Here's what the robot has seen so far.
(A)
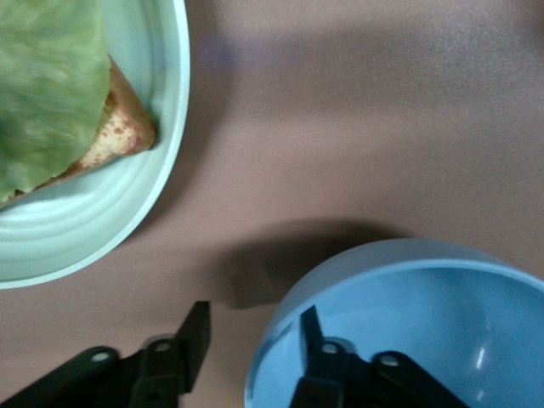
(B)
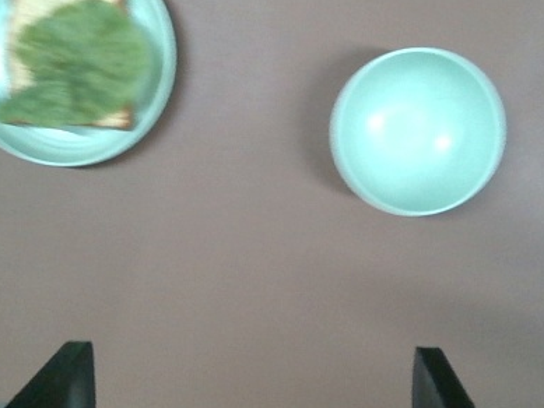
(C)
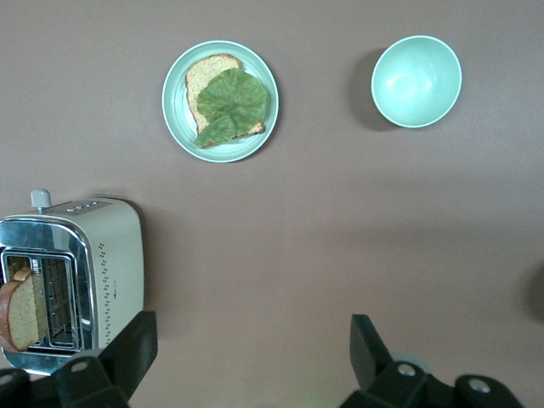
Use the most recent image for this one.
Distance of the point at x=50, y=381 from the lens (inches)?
Approx. 4.1 inches.
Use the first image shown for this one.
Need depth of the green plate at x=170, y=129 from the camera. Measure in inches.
Approx. 4.9 inches.
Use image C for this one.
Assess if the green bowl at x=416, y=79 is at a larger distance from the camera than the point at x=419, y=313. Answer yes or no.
No.
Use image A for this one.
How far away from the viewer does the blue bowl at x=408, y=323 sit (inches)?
Approx. 6.7 inches.
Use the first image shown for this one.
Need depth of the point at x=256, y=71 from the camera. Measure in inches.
Approx. 5.4 inches.
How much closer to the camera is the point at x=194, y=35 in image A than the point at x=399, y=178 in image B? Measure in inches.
13.4 inches.
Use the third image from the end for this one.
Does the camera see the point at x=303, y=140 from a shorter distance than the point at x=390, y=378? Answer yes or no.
No.
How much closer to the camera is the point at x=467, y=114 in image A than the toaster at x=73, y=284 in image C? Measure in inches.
13.2 inches.
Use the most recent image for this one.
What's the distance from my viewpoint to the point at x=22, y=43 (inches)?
Approx. 22.8 inches.
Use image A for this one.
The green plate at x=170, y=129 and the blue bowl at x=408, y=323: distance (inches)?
Approx. 5.9 inches.
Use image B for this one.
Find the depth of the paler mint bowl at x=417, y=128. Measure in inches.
Approx. 18.7 inches.
